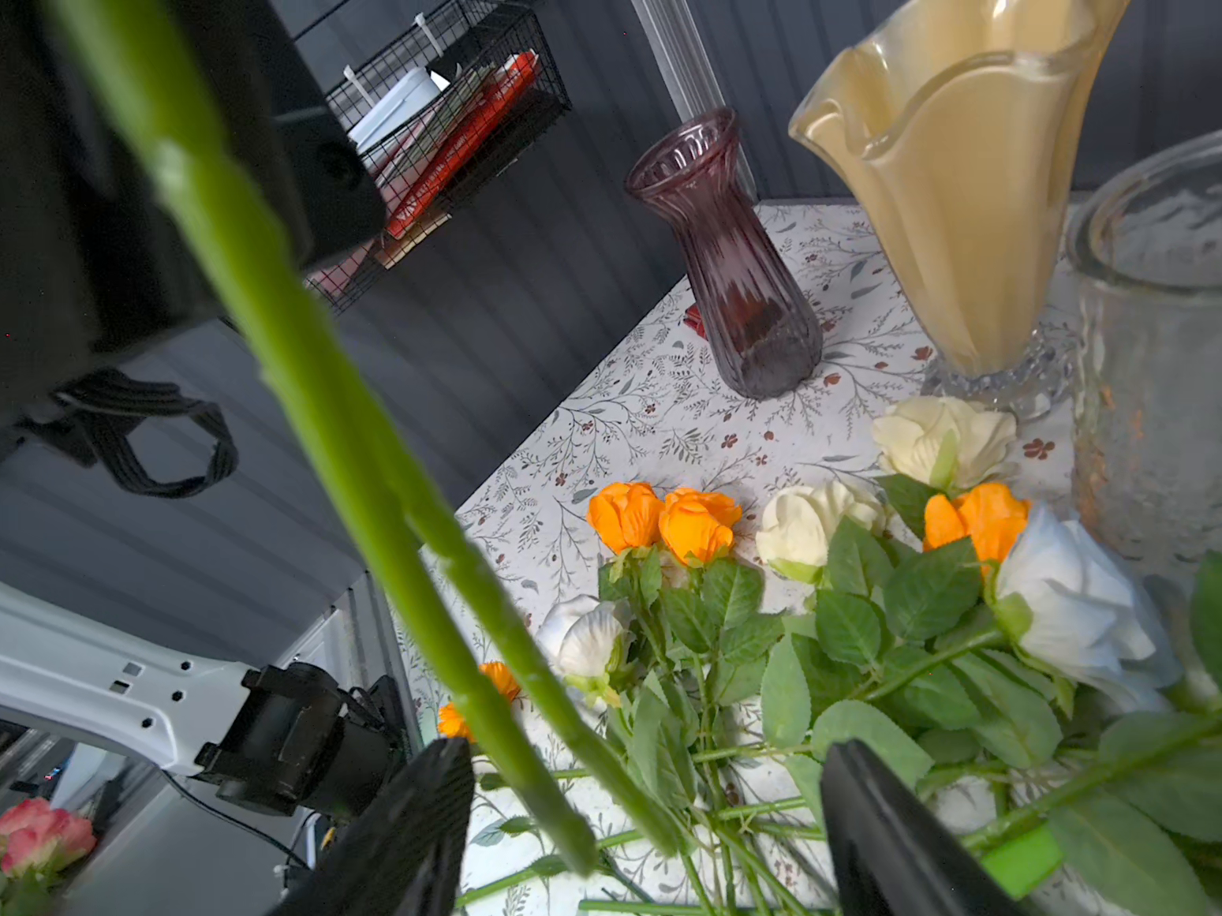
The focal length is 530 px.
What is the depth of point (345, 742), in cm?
42.6
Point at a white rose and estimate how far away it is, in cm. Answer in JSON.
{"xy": [945, 439], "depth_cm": 33.1}
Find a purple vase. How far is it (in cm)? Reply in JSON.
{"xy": [756, 310], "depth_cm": 44.1}
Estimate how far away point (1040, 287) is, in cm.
30.0
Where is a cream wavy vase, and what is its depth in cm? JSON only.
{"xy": [939, 113], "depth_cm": 22.6}
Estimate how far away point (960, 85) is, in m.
0.220
